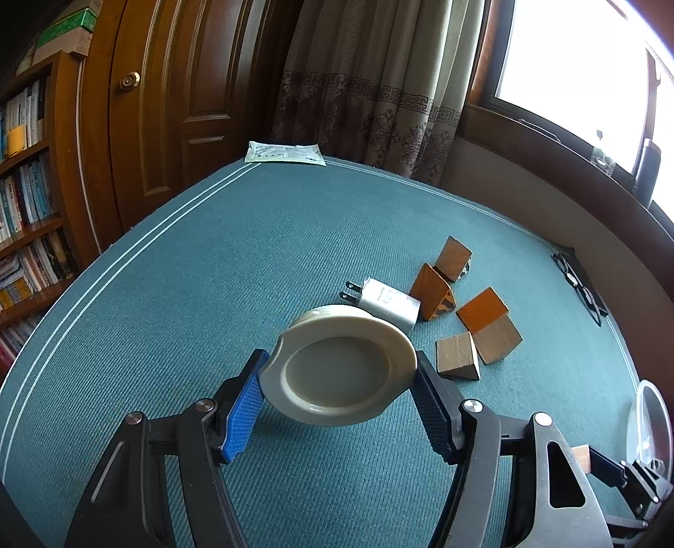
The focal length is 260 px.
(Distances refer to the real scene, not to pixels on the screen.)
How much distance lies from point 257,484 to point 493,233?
1.487ft

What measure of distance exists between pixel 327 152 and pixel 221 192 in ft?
1.80

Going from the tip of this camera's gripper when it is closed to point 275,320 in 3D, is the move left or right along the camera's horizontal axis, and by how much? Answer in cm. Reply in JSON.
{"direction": "left", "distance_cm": 4.3}

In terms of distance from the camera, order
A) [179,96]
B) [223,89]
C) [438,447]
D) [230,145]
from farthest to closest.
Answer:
[230,145], [223,89], [179,96], [438,447]

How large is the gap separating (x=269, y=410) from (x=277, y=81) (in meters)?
1.10

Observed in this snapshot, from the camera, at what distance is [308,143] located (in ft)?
2.50

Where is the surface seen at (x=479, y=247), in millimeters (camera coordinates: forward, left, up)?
(324, -201, 53)

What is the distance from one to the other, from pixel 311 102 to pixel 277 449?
87.6cm

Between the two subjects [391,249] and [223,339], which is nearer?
[223,339]

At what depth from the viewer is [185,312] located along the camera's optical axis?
6.41 inches

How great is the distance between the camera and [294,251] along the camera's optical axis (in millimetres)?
237

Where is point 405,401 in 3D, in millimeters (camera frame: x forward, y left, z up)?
(149, -43, -73)

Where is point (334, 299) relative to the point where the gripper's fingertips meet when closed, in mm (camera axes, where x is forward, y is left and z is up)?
(71, 1, 24)

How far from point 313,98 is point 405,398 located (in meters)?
0.85

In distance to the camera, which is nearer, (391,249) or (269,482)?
(269,482)

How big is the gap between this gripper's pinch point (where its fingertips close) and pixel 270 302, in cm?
7.8

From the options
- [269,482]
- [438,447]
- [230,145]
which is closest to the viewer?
[438,447]

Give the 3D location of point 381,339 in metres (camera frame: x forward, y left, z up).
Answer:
(0.098, -0.017, -0.021)

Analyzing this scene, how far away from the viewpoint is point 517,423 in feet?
0.21

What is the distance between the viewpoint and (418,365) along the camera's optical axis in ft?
0.34

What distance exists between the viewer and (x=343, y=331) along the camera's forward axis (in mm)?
94

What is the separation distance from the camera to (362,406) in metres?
0.11

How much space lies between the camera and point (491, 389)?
0.16 m

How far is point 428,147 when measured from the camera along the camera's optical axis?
2.065 ft

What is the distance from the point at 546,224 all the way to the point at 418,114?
1.436 feet

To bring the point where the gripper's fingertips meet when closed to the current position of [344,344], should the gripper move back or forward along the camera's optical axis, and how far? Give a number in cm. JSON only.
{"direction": "back", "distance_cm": 2.8}

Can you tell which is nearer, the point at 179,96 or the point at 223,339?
the point at 223,339
